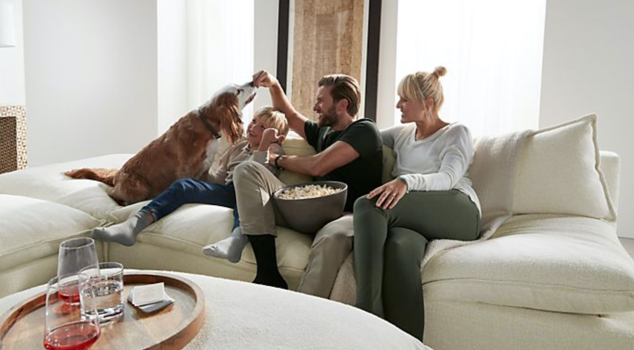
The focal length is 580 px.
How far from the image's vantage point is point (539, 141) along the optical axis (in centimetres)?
232

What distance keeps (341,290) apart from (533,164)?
95cm

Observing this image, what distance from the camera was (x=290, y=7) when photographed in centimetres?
487

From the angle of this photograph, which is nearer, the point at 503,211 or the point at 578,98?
the point at 503,211

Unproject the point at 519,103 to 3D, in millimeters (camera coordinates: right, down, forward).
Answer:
(1568, -553, 4465)

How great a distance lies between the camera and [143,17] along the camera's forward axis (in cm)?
531

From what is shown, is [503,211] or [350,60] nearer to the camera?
[503,211]

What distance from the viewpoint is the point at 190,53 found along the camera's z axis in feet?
18.8

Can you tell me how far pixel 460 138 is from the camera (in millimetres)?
2267

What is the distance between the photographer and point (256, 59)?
5042 millimetres

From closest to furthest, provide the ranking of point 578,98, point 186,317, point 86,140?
point 186,317, point 578,98, point 86,140

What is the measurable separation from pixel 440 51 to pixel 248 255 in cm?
304

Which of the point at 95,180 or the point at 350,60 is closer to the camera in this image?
the point at 95,180

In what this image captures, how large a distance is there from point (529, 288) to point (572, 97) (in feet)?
8.80

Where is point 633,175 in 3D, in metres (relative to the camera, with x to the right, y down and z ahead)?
(2.17, 0.00, 3.94)

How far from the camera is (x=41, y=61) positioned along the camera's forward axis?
558 cm

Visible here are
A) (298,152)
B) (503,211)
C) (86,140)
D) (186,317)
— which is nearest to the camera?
(186,317)

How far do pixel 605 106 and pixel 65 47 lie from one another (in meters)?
4.72

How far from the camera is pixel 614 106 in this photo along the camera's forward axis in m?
3.93

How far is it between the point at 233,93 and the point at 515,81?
2.64m

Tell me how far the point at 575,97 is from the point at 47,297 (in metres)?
3.77

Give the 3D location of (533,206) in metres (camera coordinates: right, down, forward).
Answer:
(0.87, 0.13, 2.31)

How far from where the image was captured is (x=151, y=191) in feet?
8.70
